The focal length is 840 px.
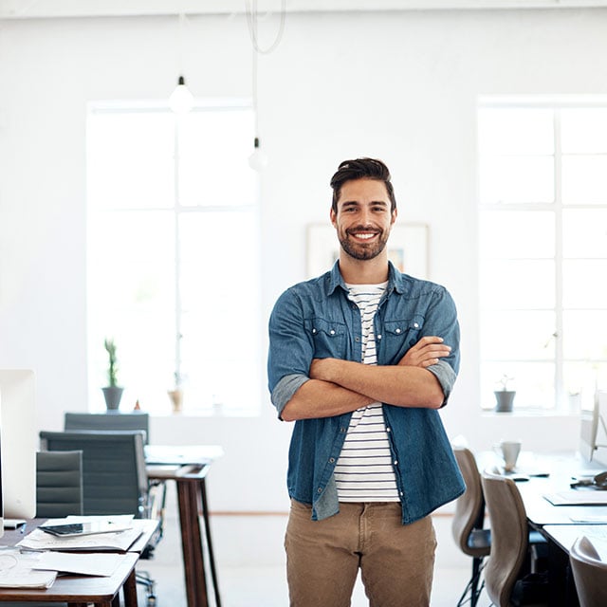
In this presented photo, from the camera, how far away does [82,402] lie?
584 cm

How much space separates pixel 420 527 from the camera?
210cm

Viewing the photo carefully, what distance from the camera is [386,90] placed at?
226 inches

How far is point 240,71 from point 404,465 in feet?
14.0

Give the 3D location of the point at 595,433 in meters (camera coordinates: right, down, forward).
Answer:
(1.34, 0.60, 3.83)

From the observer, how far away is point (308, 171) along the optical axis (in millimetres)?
5762

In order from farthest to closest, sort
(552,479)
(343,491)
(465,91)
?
1. (465,91)
2. (552,479)
3. (343,491)

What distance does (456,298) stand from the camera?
5.70 meters

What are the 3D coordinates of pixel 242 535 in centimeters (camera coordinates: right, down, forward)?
(-40, 152, 549)

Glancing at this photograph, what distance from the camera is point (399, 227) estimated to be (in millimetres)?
5699

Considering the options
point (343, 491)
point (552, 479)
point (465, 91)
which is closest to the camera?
point (343, 491)

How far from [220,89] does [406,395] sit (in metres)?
4.15

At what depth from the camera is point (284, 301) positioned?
7.64 ft

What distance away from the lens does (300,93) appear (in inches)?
227

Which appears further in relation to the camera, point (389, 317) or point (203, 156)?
point (203, 156)

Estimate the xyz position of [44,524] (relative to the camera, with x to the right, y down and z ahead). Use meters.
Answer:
(-0.80, 0.68, 2.59)

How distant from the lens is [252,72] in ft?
19.0

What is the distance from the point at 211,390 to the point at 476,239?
7.06 feet

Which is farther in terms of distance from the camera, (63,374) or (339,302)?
(63,374)

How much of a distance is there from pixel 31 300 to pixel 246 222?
1.60 m

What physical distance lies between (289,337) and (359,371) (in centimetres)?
23

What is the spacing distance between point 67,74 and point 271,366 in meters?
4.29

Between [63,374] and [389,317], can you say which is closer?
[389,317]
